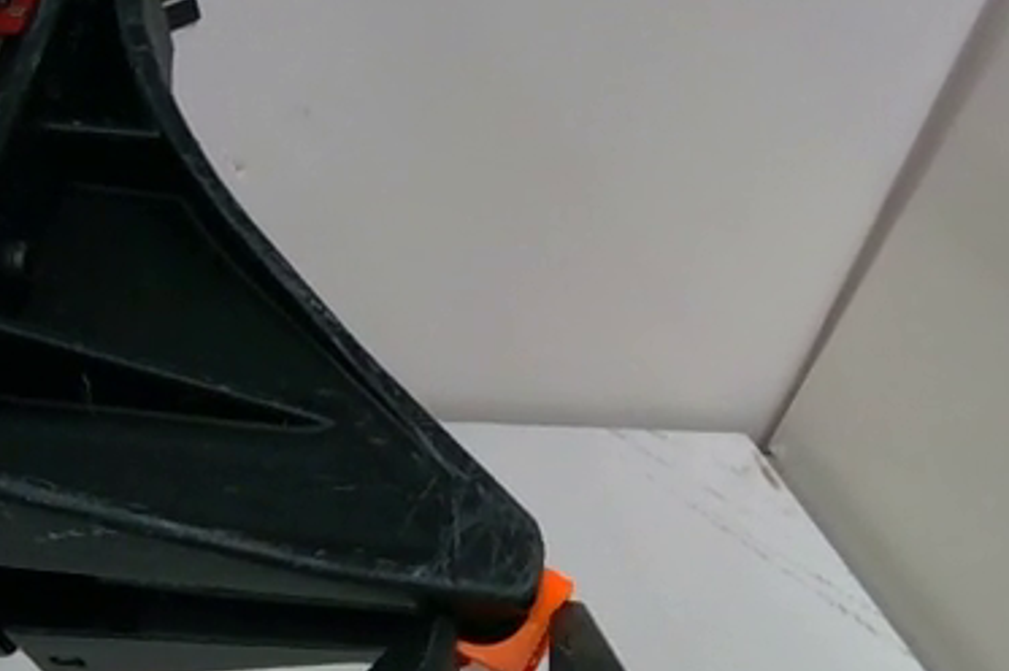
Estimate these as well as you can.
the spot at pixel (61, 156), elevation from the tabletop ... 35.5 cm.
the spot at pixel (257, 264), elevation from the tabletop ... 35.1 cm.
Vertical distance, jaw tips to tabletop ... 32.1 cm.
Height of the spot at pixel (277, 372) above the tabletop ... 34.2 cm.
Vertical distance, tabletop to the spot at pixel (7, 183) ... 35.6 cm.
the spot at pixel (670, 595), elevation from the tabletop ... 0.0 cm.
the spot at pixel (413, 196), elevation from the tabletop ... 15.9 cm.
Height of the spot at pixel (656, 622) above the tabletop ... 0.0 cm.
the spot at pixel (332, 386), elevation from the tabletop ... 34.3 cm.
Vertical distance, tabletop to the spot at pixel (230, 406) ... 33.9 cm.
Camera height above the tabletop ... 42.3 cm.
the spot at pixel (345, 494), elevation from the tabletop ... 33.6 cm.
